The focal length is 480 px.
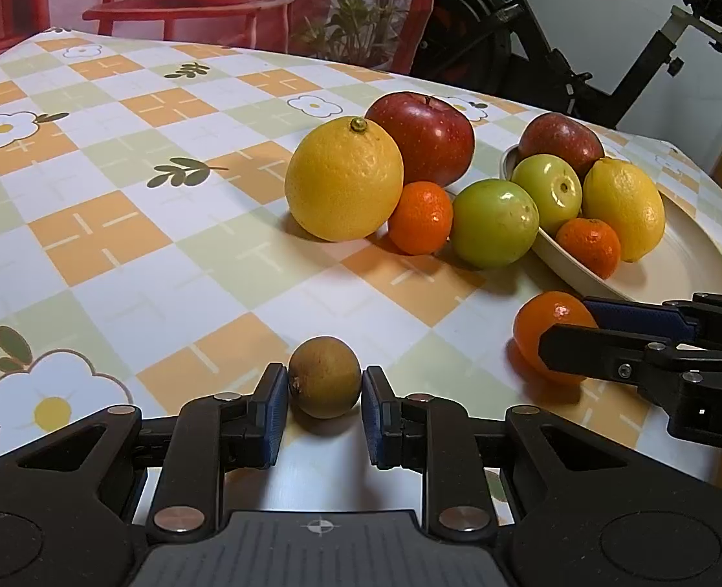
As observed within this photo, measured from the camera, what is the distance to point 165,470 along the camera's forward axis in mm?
73

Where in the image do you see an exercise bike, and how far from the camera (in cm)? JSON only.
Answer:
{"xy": [534, 25], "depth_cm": 112.6}

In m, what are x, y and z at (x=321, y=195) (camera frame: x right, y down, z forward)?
(-0.017, -0.042, 0.207)

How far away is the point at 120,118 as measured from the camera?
286mm

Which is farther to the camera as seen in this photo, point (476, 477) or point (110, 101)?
point (110, 101)

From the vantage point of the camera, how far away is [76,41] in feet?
1.279

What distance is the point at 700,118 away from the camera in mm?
1128

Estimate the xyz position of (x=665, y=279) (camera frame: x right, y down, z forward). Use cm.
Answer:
(21.4, -0.7, 29.1)

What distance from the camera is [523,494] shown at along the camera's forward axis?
0.258 feet

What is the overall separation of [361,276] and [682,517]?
0.606ft

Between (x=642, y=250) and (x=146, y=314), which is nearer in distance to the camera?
(x=146, y=314)

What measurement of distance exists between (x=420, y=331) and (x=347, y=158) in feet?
0.265

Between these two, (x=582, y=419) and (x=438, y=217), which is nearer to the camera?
(x=582, y=419)

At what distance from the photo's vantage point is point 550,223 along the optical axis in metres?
0.263

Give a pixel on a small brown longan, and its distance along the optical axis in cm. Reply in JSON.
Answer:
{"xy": [325, 384], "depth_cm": 14.9}

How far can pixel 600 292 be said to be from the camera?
0.745ft

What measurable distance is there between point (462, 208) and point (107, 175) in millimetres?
193

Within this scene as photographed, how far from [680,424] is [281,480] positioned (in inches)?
5.03

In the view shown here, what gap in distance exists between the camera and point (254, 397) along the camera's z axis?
4.62 inches
